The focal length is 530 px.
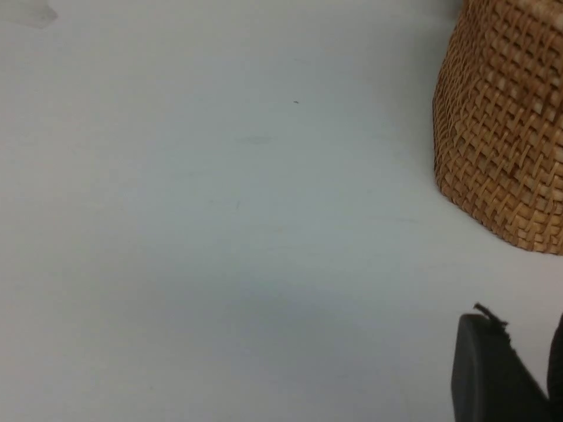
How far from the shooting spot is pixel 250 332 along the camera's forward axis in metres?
0.23

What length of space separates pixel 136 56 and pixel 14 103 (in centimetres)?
8.7

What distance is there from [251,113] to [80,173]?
0.11 meters

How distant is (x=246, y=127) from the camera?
1.080 feet

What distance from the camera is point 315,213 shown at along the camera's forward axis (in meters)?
0.28

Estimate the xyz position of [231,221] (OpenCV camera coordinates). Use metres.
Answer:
(-0.025, 0.005, 0.273)

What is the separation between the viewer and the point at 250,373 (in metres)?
0.21

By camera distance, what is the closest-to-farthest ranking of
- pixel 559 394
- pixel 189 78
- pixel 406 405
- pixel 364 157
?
pixel 559 394 → pixel 406 405 → pixel 364 157 → pixel 189 78

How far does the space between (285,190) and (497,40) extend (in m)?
0.13

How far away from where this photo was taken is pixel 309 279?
24.8 centimetres

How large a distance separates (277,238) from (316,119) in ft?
0.35

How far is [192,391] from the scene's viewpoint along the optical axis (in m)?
0.21

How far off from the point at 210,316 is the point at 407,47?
282mm

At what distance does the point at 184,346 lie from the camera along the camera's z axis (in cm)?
22.2

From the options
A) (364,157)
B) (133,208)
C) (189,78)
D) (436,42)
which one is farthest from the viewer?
(436,42)

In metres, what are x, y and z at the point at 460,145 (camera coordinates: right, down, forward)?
(0.092, -0.034, 0.269)

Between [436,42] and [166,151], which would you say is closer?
[166,151]

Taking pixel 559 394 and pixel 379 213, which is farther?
pixel 379 213

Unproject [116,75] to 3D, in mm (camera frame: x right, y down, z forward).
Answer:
(-109, -90, 362)

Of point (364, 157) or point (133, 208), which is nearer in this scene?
point (133, 208)

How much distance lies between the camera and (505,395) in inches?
3.07

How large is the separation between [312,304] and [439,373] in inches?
2.43

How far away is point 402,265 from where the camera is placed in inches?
10.08
